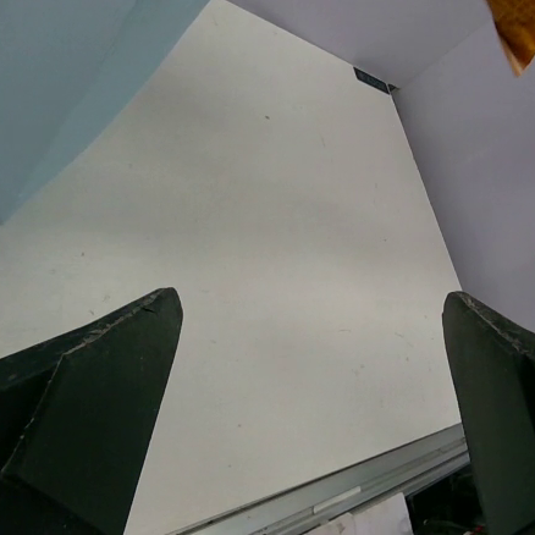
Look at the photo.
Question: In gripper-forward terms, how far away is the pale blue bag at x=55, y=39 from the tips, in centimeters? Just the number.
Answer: 17

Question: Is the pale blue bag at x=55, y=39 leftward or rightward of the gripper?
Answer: left

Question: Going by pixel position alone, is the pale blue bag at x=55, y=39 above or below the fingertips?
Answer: above

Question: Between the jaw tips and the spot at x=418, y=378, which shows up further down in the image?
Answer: the spot at x=418, y=378

